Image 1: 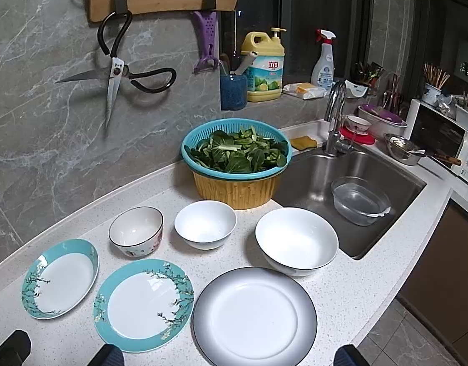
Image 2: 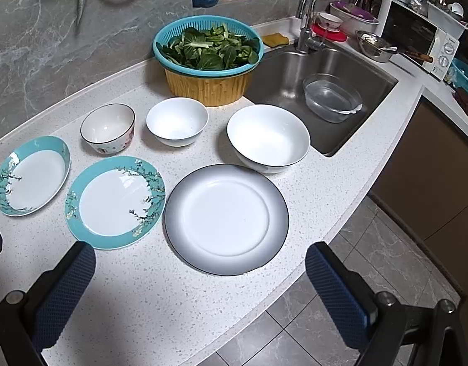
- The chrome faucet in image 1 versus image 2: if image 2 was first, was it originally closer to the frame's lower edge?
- no
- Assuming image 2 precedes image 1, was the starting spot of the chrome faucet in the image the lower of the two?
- no
